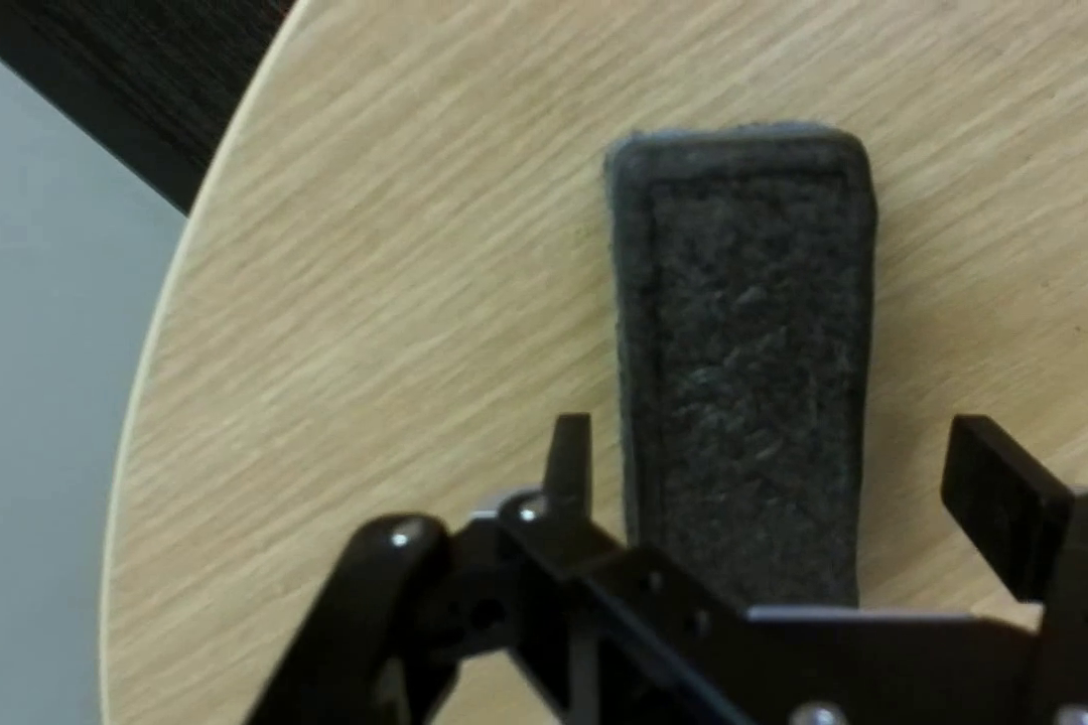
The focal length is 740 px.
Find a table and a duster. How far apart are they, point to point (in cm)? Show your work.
Table: pixel (382, 303), depth ≈ 15.9 cm
Duster: pixel (750, 352), depth ≈ 14.4 cm
Difference across the image ≈ 7.8 cm
Depth difference = 15.9 − 14.4 = 1.5 cm
Straight-line distance = √(difference across the image² + depth difference²) = √(7.8² + 1.5²) = 7.9 cm
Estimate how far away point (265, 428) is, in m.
0.167
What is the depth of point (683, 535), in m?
0.156
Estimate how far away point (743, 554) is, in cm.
15.8
